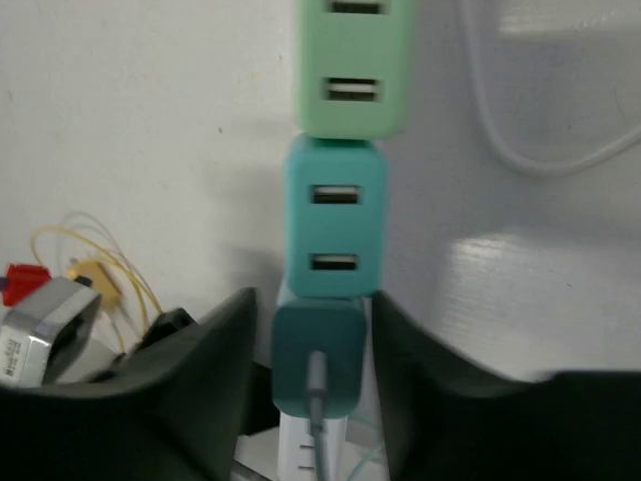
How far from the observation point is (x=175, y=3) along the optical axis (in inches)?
10.55

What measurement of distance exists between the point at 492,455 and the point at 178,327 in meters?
0.25

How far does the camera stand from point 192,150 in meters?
0.29

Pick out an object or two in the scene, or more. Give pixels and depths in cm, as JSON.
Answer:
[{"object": "dark teal plug", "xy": [318, 330], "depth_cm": 11.7}, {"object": "teal block", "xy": [335, 215], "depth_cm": 10.8}, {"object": "green block", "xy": [352, 50], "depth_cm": 9.5}]

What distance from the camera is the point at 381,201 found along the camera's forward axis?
4.18 inches

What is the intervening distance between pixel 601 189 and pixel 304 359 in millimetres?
139

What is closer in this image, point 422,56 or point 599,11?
point 599,11

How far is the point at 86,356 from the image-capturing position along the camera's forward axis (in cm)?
22.9

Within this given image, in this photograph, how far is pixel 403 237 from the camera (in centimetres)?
22.5

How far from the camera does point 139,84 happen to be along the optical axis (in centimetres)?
30.7

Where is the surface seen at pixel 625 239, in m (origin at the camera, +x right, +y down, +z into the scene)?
(0.123, 0.000, 0.170)

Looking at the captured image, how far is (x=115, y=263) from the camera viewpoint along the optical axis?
387 mm

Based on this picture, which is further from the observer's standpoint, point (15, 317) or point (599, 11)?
point (15, 317)

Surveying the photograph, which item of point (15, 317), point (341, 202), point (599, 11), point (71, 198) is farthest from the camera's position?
point (71, 198)

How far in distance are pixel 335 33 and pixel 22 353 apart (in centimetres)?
18.9

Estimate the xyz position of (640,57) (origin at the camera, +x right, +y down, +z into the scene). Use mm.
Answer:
(116, -66, 153)

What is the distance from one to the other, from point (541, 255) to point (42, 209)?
463 millimetres

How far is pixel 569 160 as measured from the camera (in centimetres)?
17.4
